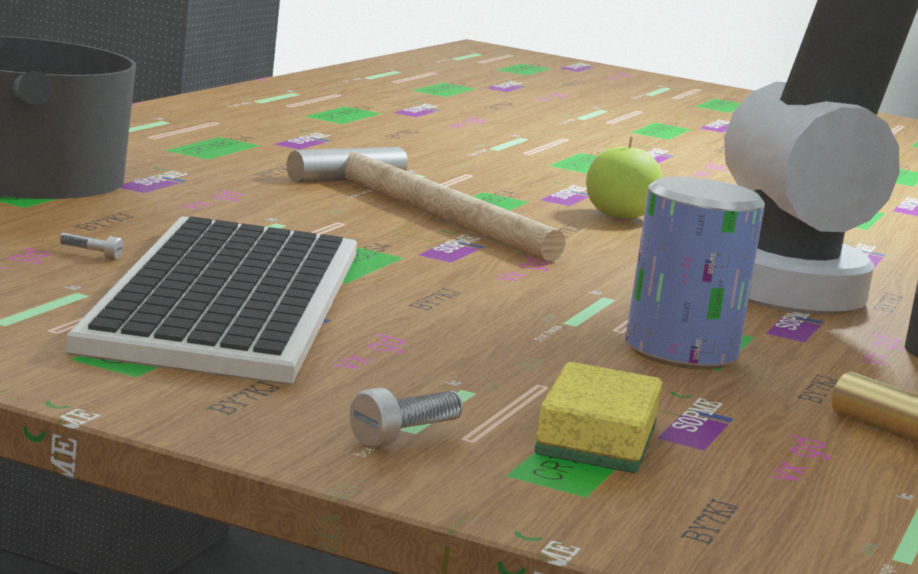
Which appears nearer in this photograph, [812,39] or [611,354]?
[611,354]

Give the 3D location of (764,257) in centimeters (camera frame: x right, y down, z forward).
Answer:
(22.3, -2.2, 131.4)

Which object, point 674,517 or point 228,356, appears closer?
point 674,517

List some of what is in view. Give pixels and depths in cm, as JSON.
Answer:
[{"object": "bolt", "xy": [393, 415], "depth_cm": 92.5}, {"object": "can", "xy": [693, 272], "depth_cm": 112.2}]

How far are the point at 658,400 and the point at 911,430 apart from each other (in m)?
0.157

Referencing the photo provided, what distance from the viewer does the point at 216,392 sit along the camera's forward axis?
3.249ft

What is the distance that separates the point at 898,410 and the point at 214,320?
1.325ft

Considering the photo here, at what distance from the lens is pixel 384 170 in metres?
1.504

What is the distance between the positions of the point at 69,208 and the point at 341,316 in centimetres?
29.2

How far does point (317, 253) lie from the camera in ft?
4.068

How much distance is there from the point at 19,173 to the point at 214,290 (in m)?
0.302

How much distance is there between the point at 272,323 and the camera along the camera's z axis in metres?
1.067

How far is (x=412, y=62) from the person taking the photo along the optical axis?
2270 millimetres

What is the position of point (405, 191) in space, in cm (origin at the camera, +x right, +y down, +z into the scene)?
(-4.4, -7.8, 147.6)

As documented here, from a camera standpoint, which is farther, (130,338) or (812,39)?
(812,39)

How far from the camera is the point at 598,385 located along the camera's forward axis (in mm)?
993

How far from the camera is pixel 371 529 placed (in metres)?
0.860

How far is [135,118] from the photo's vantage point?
170.2cm
